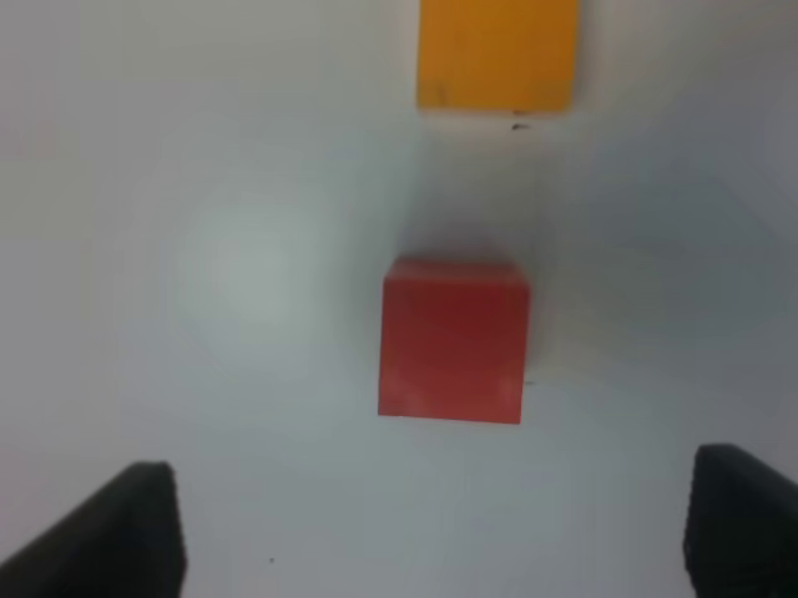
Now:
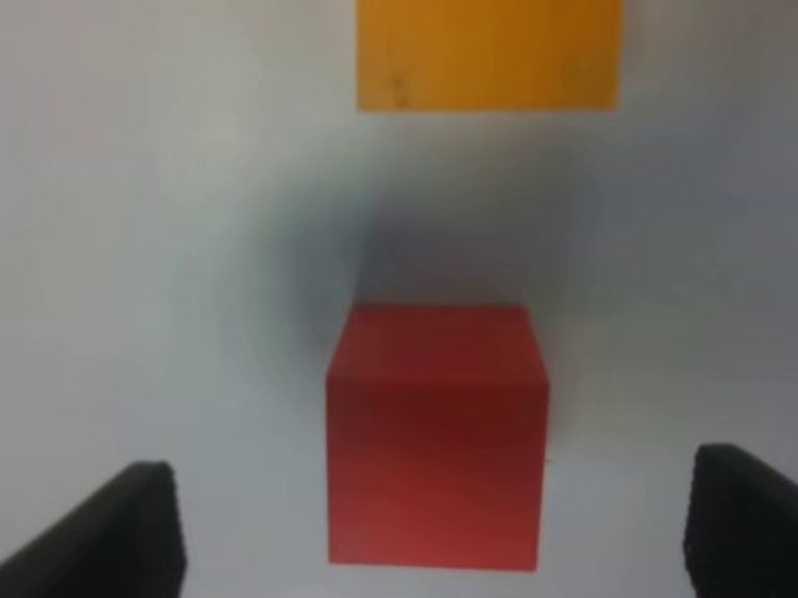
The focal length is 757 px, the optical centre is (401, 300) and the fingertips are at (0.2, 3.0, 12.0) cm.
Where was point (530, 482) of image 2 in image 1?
[516, 359]
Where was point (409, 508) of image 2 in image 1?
[435, 373]
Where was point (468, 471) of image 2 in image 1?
[475, 347]
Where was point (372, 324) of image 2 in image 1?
[410, 267]
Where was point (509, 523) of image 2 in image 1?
[501, 387]
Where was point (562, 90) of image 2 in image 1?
[537, 96]
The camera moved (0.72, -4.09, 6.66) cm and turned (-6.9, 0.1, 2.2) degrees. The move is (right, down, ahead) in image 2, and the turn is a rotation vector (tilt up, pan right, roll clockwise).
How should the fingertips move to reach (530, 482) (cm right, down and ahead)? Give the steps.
In image 1: (516, 359)
Lens distortion: small
Corrected for the turn = (516, 359) rotated by (6.9, -0.1, -2.2) degrees = (515, 263)
Parallax in y = 263 - 482 = -219 px
Pixels from centre = 263 - 300 = -37 px
Depth = (focal length * move down - pixels from centre * move ahead) / parallax = (757 * (-4.09) - (-37) * 6.66) / (-219) = (-3096.13 - (-246.42)) / (-219) = -2849.71 / (-219) = 13.0 cm
Right of the camera = (x - centre x) * depth / focal length = (530 - 401) * 13.0 / 757 = 2.2 cm
Down from the camera = (y - centre y) * depth / focal length = (482 - 300) * 13.0 / 757 = 3.1 cm
Offset = (right, down, depth) - fingertips = (2.2, 3.1, 13.0) - (0.2, 3.0, 12.0) = (2.0, 0.1, 1.0) cm
Would closing now pinch that exact spot? maybe
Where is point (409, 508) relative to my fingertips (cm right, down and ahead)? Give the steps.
In image 1: (435, 373)
Lens distortion: small
Corrected for the turn = (435, 373) rotated by (6.9, -0.1, -2.2) degrees = (435, 280)
Parallax in y = 280 - 508 = -228 px
Pixels from centre = 280 - 300 = -20 px
Depth = (focal length * move down - pixels from centre * move ahead) / parallax = (757 * (-4.09) - (-20) * 6.66) / (-228) = (-3096.13 - (-133.2)) / (-228) = -2962.93 / (-228) = 13.0 cm
Right of the camera = (x - centre x) * depth / focal length = (409 - 401) * 13.0 / 757 = 0.1 cm
Down from the camera = (y - centre y) * depth / focal length = (508 - 300) * 13.0 / 757 = 3.6 cm
Offset = (right, down, depth) - fingertips = (0.1, 3.6, 13.0) - (0.2, 3.0, 12.0) = (-0.1, 0.6, 1.0) cm
Would closing now pinch that exact spot? maybe
